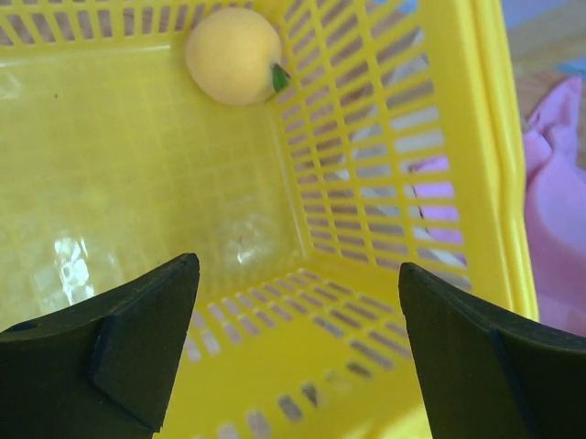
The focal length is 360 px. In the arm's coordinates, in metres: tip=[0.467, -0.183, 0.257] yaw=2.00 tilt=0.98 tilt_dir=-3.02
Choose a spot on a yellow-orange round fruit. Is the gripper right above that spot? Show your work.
Yellow-orange round fruit: at (233, 49)
Spot straight below the gripper: (206, 247)
Offset right in the picture ≈ 0.003 m
Offset up in the picture ≈ 0.165 m
Picture right, in the arm's axes = (cos(yaw), sin(yaw)) = (cos(2.00), sin(2.00)) = (-0.416, 0.909)
Picture up, in the arm's axes = (-sin(yaw), cos(yaw)) = (-0.909, -0.416)
Move = offset right × picture right + offset up × picture up = 0.003 × (-0.416, 0.909) + 0.165 × (-0.909, -0.416) = (-0.151, -0.066) m
Target = tip + move = (0.467, -0.183) + (-0.151, -0.066) = (0.316, -0.249) m
Length of the move = √((-0.151)² + (-0.066)²) = 0.165 m
Lined up (within 0.02 m)? 0.165 ≥ 0.02, so no
